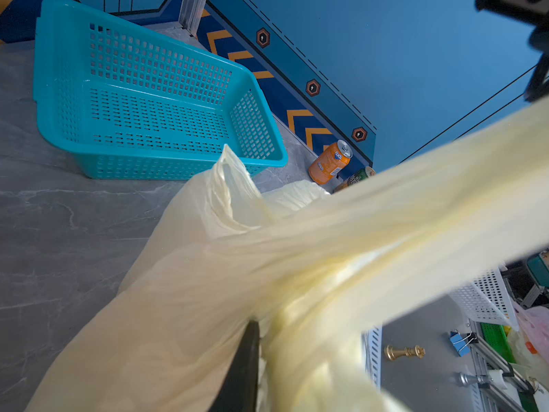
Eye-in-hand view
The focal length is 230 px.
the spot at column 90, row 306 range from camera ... 0.28m
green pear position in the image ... not in view
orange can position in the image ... column 330, row 162
